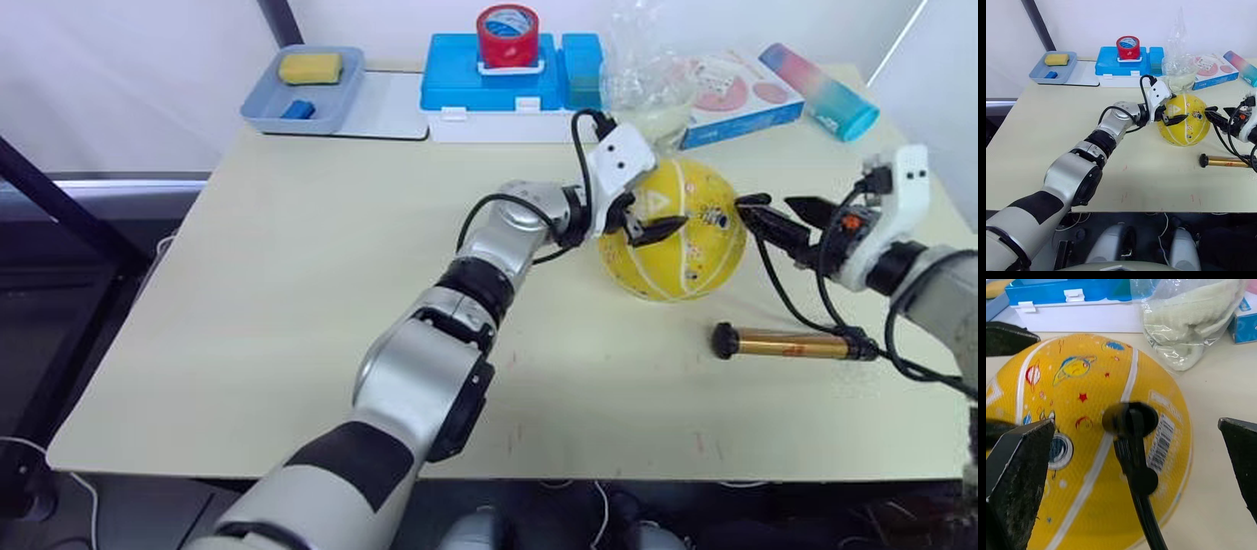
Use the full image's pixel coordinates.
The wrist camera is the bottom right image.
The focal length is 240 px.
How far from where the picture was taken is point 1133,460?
9.1 centimetres

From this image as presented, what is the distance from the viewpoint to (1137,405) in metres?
0.095

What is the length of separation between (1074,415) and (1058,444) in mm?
17

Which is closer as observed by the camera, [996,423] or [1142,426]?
[1142,426]

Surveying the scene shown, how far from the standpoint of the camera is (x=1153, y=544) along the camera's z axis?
9.4 centimetres

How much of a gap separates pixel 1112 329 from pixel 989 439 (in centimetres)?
34.1

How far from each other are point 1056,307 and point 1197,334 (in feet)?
0.851

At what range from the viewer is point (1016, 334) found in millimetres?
165

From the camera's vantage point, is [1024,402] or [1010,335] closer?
[1024,402]

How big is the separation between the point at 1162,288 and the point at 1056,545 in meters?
0.301

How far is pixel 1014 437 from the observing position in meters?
0.070

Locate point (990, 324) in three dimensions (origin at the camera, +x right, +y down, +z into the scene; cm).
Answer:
(-9.2, -6.3, 16.3)

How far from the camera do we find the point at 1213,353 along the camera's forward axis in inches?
13.31

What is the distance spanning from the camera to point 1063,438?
0.121 metres

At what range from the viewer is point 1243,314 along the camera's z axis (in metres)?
0.308

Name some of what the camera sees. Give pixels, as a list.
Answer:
- needle [1128,419]

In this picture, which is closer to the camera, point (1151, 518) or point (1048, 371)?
point (1151, 518)

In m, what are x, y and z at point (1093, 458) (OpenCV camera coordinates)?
(-0.014, 0.022, 0.121)
